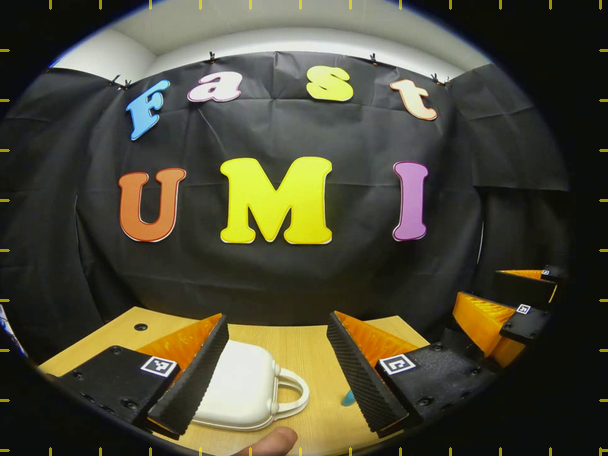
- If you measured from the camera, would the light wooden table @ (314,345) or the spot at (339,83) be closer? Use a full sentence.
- Between the light wooden table @ (314,345) and the spot at (339,83), the one that comes first in depth is the light wooden table @ (314,345).
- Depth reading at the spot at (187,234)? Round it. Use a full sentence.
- The camera depth at the spot at (187,234) is 54 centimeters.
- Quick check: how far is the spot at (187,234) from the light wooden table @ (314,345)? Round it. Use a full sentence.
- The distance separating the spot at (187,234) and the light wooden table @ (314,345) is roughly 54 centimeters.
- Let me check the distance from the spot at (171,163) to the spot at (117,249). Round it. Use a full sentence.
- The spot at (171,163) and the spot at (117,249) sit about 41 centimeters from each other.
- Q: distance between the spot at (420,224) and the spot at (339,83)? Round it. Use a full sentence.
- As the crow flies, the spot at (420,224) to the spot at (339,83) is 66 centimeters.
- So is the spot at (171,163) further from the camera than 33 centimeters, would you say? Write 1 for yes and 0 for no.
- 1
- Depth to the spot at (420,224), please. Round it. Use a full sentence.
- The image puts the spot at (420,224) at a depth of 63 centimeters.
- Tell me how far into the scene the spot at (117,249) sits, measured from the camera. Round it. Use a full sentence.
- From the lens, the spot at (117,249) is about 49 centimeters away.
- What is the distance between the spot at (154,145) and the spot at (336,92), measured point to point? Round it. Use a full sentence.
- From the spot at (154,145) to the spot at (336,92) it is 69 centimeters.
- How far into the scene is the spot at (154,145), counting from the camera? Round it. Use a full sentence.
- From the look of it, the spot at (154,145) is 50 centimeters from the camera.
